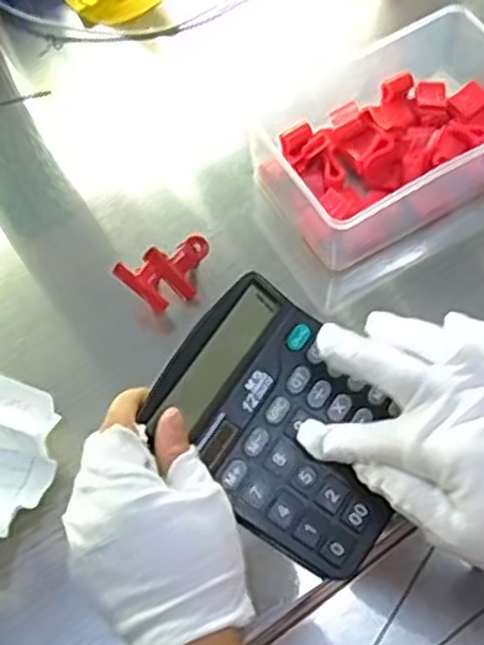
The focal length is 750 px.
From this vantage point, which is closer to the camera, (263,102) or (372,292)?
(372,292)

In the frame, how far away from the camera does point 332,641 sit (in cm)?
102.9

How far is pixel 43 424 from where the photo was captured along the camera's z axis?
40.6 centimetres

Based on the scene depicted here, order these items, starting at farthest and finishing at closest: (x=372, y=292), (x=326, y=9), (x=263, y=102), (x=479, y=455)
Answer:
1. (x=263, y=102)
2. (x=326, y=9)
3. (x=372, y=292)
4. (x=479, y=455)

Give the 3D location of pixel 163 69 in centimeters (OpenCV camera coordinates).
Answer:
(-9.2, -29.7, 88.1)

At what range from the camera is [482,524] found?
344 millimetres

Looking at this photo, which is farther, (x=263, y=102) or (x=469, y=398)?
(x=263, y=102)

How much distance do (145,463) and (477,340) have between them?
0.606ft

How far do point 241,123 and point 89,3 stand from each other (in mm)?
366

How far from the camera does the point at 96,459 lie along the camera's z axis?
0.380 metres

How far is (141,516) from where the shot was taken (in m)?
0.354

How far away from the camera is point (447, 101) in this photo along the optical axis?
1.669ft

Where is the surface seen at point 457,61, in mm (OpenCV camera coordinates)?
(155, -188, 535)

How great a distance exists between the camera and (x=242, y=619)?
35.6 centimetres

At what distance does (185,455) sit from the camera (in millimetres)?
385

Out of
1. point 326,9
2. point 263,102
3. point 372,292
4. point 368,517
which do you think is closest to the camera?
point 368,517

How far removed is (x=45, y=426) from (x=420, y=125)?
12.52 inches

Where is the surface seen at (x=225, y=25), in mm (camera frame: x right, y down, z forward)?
(-18, -335, 845)

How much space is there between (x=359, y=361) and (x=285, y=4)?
0.585 metres

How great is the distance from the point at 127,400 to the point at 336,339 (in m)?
0.114

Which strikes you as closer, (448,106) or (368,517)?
(368,517)

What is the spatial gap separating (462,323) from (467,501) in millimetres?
103

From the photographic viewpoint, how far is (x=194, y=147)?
37.12 inches
